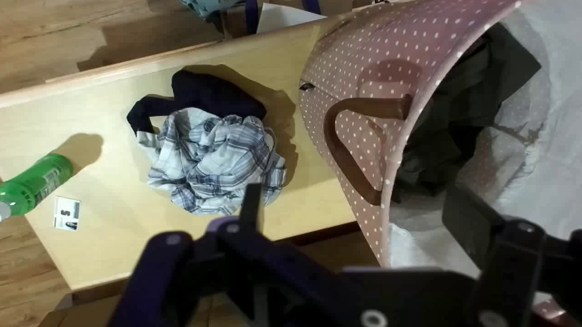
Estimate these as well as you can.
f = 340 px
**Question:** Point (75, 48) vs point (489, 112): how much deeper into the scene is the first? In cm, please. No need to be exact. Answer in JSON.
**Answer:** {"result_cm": 51}

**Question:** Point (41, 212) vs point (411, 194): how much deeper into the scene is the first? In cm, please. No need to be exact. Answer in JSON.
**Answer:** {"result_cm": 14}

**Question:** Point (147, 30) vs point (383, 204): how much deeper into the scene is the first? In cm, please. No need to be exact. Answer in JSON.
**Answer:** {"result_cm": 75}

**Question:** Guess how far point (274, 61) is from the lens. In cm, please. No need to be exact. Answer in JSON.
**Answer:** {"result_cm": 70}

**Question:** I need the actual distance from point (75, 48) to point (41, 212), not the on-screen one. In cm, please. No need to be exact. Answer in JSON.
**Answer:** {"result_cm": 58}

